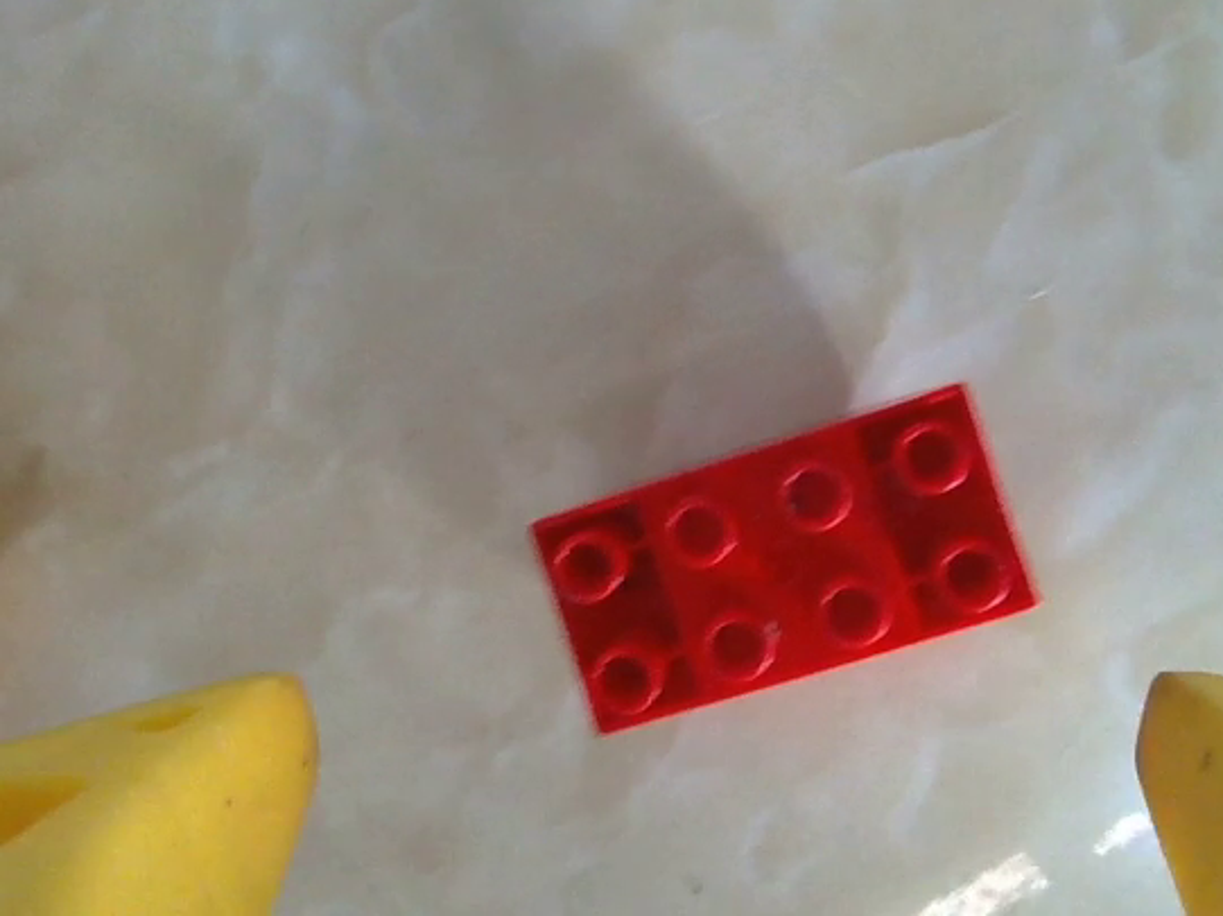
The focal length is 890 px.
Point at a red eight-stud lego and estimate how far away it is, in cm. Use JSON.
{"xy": [785, 559], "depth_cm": 12.0}
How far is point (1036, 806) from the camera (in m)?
0.136
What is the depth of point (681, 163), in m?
0.141
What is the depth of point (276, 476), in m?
0.149
